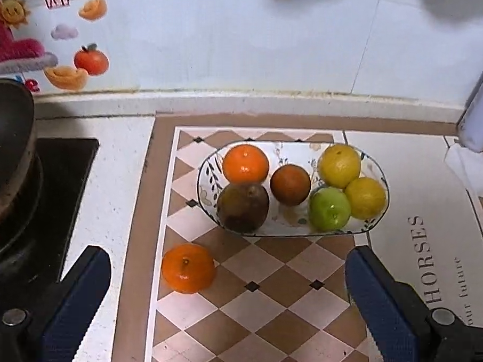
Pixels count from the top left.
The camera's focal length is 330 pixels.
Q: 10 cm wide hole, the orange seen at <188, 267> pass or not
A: yes
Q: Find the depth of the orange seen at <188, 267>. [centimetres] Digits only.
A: 35.7
